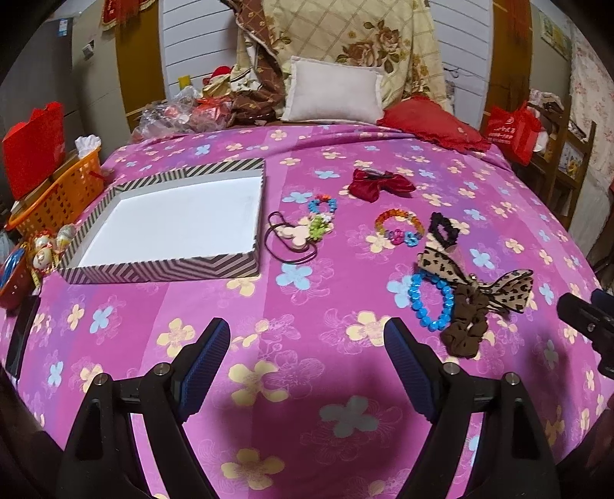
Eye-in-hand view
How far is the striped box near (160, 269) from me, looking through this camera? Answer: approximately 216 millimetres
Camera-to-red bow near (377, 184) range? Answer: approximately 352 millimetres
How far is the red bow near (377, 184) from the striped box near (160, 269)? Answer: approximately 326 millimetres
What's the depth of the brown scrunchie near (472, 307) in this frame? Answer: approximately 182 millimetres
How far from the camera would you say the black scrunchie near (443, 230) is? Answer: approximately 294 millimetres
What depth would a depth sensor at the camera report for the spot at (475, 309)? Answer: approximately 183 millimetres
